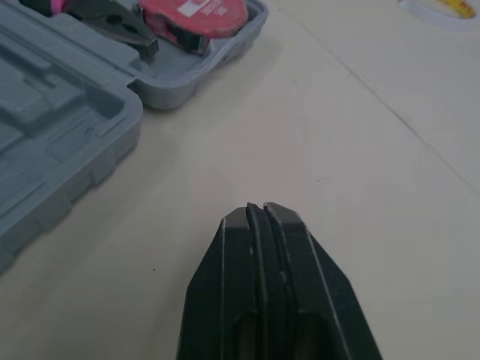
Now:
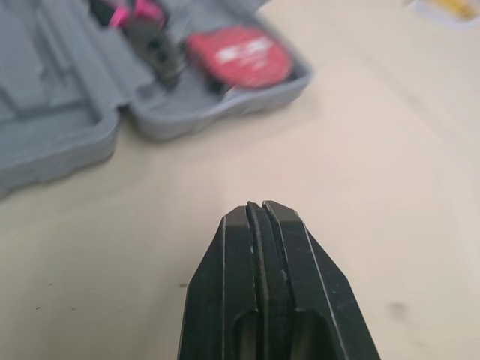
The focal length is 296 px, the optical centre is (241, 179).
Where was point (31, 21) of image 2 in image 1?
out of view
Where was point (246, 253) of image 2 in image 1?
on the gripper
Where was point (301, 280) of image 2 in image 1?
on the gripper
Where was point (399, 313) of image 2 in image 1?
out of view
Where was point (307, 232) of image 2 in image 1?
on the gripper
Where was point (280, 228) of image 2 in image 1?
on the gripper
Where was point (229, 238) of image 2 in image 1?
on the gripper
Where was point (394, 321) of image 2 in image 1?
out of view
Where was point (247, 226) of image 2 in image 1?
on the gripper
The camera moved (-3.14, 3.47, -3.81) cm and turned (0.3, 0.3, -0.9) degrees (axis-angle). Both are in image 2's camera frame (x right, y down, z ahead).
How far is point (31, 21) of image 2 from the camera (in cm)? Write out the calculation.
Same point in image 1: out of view, so can't triangulate
Depth by eye ≈ 17.0 cm
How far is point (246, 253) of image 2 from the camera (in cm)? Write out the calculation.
Same point in image 1: it moves with the camera, so can't triangulate
Depth by eye ≈ 6.7 cm
